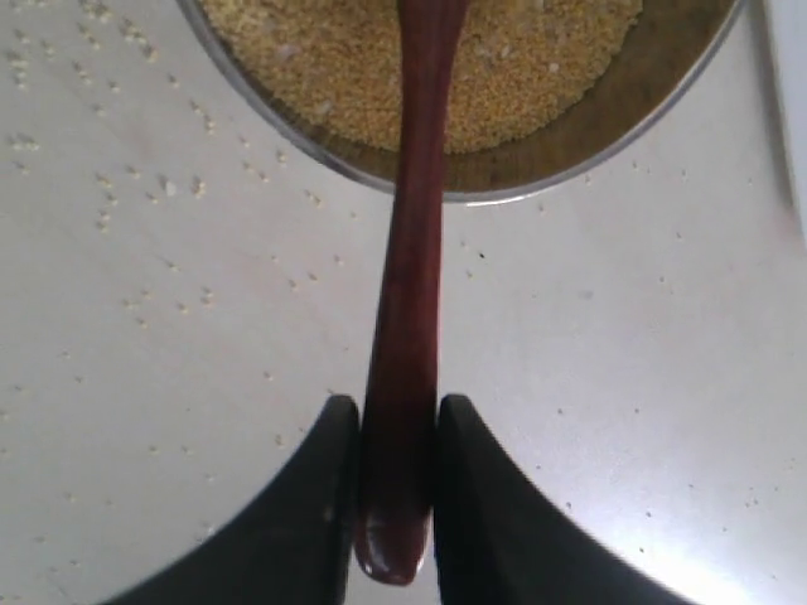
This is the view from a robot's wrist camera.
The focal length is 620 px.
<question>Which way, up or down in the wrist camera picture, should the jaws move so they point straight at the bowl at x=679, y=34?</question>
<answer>Up</answer>
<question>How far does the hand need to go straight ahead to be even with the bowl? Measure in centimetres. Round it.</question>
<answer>About 6 centimeters</answer>
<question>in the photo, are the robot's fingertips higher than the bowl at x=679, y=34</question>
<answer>No</answer>
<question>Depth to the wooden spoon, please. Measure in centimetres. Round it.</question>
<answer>About 10 centimeters</answer>
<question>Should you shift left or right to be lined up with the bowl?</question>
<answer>Right</answer>
